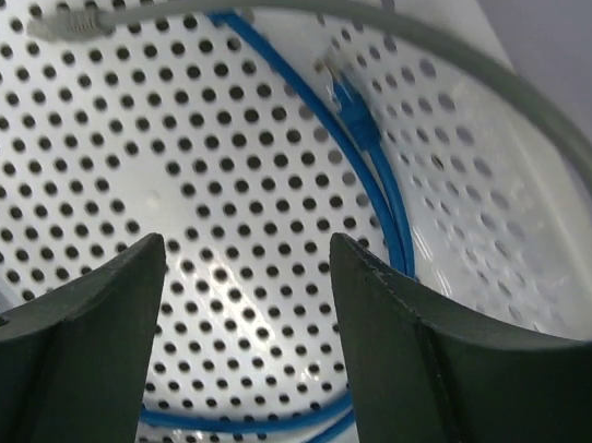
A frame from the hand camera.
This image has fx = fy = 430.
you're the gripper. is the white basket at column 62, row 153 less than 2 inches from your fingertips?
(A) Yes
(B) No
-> B
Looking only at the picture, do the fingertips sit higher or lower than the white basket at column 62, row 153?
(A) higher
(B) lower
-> B
